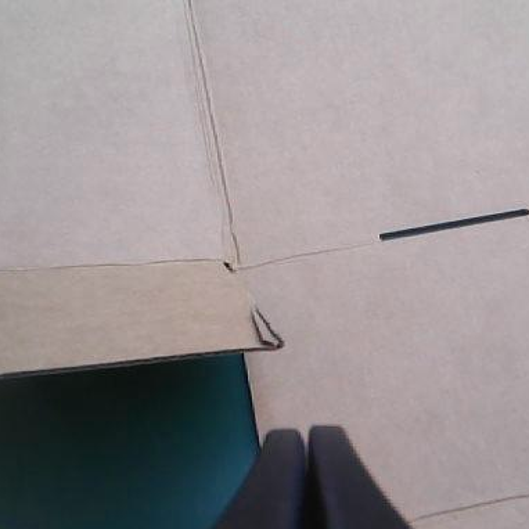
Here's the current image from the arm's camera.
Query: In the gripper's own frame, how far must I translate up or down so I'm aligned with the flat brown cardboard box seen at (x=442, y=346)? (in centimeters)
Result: 3.0 cm down.
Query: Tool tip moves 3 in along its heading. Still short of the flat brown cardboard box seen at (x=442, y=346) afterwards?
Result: Yes.
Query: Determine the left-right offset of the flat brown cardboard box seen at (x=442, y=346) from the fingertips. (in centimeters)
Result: 5.0 cm right.
